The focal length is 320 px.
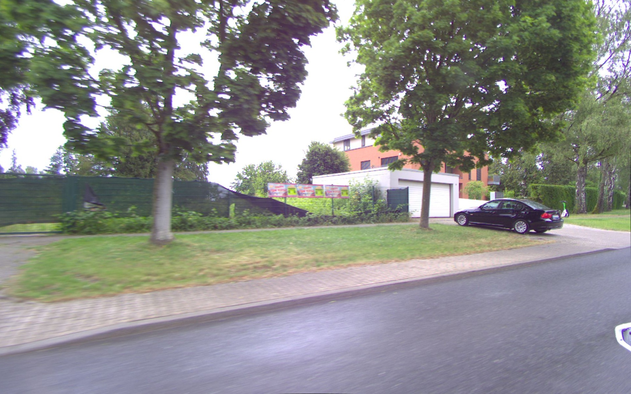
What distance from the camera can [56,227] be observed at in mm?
10304

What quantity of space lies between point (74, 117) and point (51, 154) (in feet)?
246

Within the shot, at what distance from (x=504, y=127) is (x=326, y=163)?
16.1 meters

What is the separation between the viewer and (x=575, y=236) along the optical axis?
1169 centimetres

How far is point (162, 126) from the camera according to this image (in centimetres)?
658

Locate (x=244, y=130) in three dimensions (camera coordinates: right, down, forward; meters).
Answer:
(-1.81, -1.62, 7.95)

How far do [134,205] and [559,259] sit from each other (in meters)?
12.9

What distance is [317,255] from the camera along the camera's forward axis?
7447 mm

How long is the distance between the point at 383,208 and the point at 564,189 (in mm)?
25701

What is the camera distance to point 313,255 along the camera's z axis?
7419 millimetres

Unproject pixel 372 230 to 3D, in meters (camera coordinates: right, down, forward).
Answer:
(1.96, 1.08, 11.70)

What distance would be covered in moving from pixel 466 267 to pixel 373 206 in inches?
492

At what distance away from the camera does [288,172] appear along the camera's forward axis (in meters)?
59.1

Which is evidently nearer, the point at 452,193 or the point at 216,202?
the point at 216,202

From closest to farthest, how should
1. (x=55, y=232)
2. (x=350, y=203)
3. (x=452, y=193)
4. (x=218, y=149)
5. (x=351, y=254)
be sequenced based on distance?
(x=218, y=149), (x=351, y=254), (x=55, y=232), (x=350, y=203), (x=452, y=193)

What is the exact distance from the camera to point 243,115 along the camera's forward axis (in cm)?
762

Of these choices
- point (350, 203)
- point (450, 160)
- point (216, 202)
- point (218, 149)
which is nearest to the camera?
point (218, 149)

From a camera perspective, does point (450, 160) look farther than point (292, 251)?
Yes

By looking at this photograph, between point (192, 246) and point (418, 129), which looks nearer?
point (192, 246)

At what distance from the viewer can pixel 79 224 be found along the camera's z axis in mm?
10787

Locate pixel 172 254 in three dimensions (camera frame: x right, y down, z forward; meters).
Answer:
(-3.11, 1.14, 6.92)

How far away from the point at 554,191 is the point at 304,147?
23661 mm

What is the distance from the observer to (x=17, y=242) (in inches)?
312
